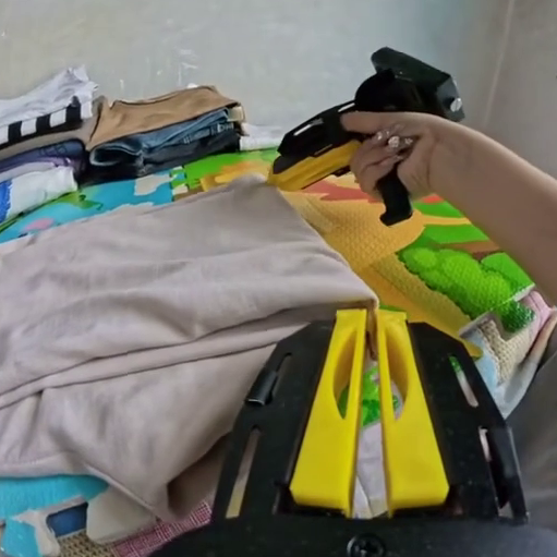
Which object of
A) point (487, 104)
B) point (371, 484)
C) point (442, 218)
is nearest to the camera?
point (371, 484)

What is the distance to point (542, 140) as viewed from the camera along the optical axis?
1.055 metres

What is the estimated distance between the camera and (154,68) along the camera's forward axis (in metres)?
0.817

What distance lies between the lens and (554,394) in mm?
193

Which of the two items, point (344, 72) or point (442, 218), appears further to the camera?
point (344, 72)

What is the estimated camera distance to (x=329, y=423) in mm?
73

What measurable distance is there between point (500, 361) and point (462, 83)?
1.583 metres

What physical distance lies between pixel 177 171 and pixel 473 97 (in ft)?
4.970

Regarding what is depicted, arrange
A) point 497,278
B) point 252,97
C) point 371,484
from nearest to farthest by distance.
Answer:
point 371,484, point 497,278, point 252,97

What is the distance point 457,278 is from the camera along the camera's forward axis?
25.3cm

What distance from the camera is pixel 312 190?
1.476 feet

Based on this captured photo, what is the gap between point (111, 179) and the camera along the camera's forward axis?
0.630 meters

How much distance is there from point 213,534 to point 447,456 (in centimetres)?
5.4

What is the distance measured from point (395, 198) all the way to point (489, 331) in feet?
0.470

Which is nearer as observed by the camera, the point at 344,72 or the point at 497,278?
the point at 497,278

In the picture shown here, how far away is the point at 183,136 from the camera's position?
63.7cm

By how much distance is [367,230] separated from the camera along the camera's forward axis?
338 millimetres

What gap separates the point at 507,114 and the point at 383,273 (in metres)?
1.673

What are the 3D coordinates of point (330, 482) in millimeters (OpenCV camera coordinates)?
(9, 45, 59)

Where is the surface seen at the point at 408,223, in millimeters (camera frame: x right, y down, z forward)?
(152, -68, 342)

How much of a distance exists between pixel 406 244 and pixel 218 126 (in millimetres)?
556

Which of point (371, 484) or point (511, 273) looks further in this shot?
point (511, 273)

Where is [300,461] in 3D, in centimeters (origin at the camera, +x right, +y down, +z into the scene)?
(0.3, 4.3, 6.5)
